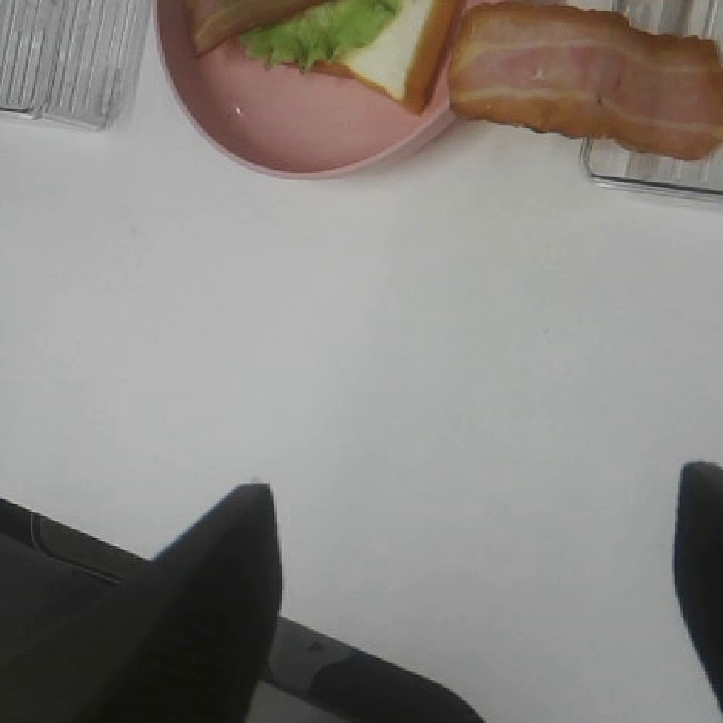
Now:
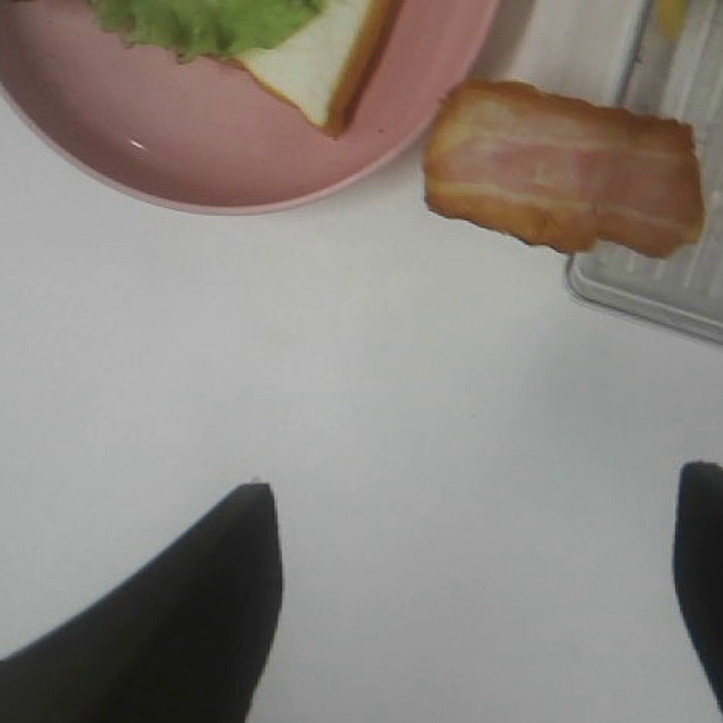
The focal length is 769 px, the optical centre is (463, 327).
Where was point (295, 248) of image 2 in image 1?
[396, 208]
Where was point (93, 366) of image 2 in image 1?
[257, 323]
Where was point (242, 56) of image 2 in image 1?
[344, 59]
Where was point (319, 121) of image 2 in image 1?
[399, 95]
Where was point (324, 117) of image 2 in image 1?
[402, 92]
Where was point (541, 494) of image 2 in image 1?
[613, 394]
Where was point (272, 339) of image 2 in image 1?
[382, 284]
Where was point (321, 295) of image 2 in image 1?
[417, 242]
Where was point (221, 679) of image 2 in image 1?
on the gripper
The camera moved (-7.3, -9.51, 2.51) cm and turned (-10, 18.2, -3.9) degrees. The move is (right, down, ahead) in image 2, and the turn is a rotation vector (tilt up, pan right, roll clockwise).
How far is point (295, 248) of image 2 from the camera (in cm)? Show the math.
In image 1: (396, 208)
Lens distortion: small
With the camera's turn undone = (396, 208) rotated by (10, -18.2, 3.9) degrees = (138, 34)
Parallax in y = 34 - 248 = -214 px
Pixels from centre = 34 - 327 = -293 px
Depth = (focal length * move down - pixels from centre * move ahead) / parallax = (769 * (-9.51) - (-293) * 2.51) / (-214) = (-7313.19 - (-735.43)) / (-214) = -6577.76 / (-214) = 30.7 cm
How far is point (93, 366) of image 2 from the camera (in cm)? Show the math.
In image 1: (257, 323)
Lens distortion: small
With the camera's turn undone = (257, 323) rotated by (10, -18.2, 3.9) degrees = (-42, 149)
Parallax in y = 149 - 366 = -217 px
Pixels from centre = 149 - 327 = -178 px
Depth = (focal length * move down - pixels from centre * move ahead) / parallax = (769 * (-9.51) - (-178) * 2.51) / (-217) = (-7313.19 - (-446.78)) / (-217) = -6866.41 / (-217) = 31.6 cm
